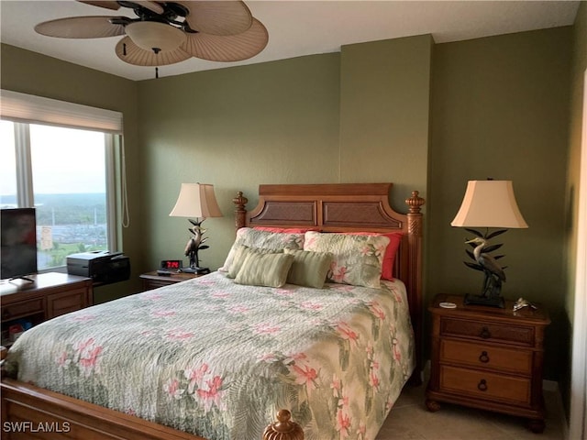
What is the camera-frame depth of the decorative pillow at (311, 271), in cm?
282.6
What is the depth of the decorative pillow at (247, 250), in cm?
301.6
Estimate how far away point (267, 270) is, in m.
2.836
